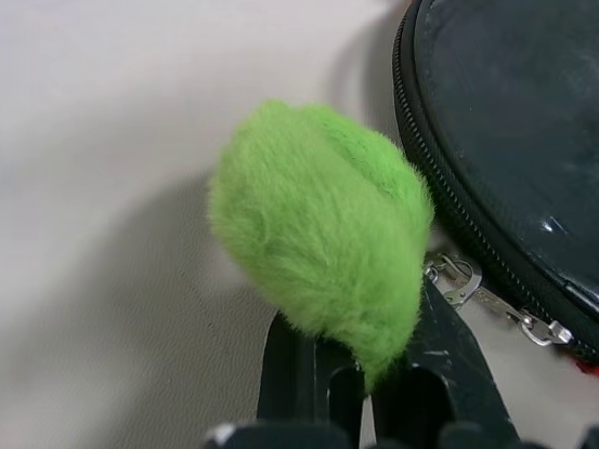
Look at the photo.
From the small metal clasp at x=459, y=281, how far is the fluffy green tag at x=323, y=243?
=> 59 mm
What's the depth of the surface at x=139, y=260 in this frame?
=> 109 mm
What depth does the camera see the fluffy green tag at x=323, y=243 at?
=> 60 mm
Quick one: depth of the small metal clasp at x=459, y=281?
=> 105 mm
